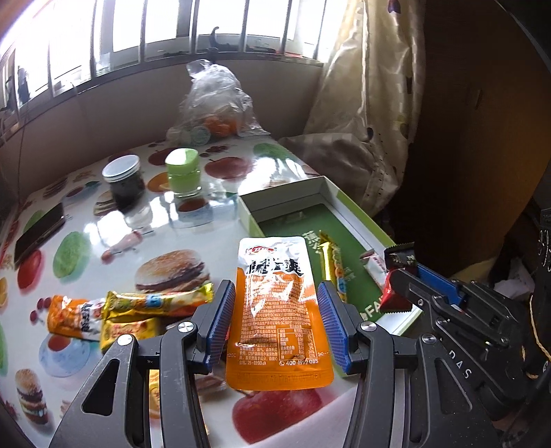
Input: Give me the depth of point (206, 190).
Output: 13.3 inches.
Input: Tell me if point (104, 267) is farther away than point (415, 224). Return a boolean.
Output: False
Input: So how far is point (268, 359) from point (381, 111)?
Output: 26.3 inches.
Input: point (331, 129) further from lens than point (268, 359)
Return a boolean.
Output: True
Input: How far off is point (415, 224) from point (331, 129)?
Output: 21.6 inches.
